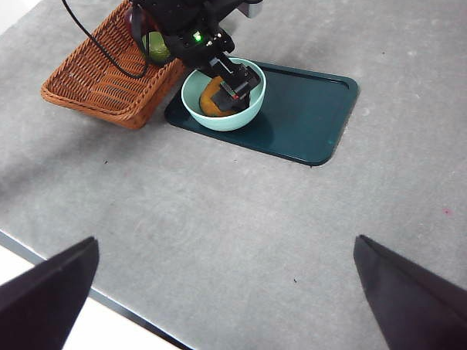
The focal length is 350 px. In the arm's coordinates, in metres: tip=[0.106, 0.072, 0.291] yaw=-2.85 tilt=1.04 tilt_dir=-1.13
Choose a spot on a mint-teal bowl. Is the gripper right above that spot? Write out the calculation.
Mint-teal bowl: pixel (197, 83)
Where the gripper would land: below the image
Offset right in the image ≈ -0.094 m
Offset up in the image ≈ 0.348 m
Image right, in the arm's axes = (cos(yaw), sin(yaw)) = (cos(-2.85), sin(-2.85)) = (-0.958, -0.287)
Image up, in the arm's axes = (-sin(yaw), cos(yaw)) = (0.287, -0.958)
Move = offset right × image right + offset up × image up = -0.094 × (-0.958, -0.287) + 0.348 × (0.287, -0.958) = (0.190, -0.306) m
New position = tip + move = (0.106, 0.072) + (0.190, -0.306) = (0.296, -0.234) m
Distance to move = √(0.190² + (-0.306)²) = 0.360 m
Lined up (within 0.02 m)? 0.360 ≥ 0.02, so no
